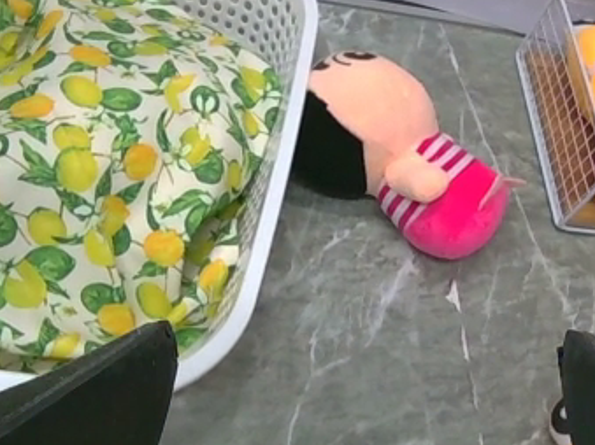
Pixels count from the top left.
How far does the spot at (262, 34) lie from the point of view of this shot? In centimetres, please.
53.0 cm.

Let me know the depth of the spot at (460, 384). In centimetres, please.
45.2 cm.

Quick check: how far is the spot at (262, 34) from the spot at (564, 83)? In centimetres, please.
25.9 cm.

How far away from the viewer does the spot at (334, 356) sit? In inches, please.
17.6 in.

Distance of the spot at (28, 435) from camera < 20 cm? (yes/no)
Yes.

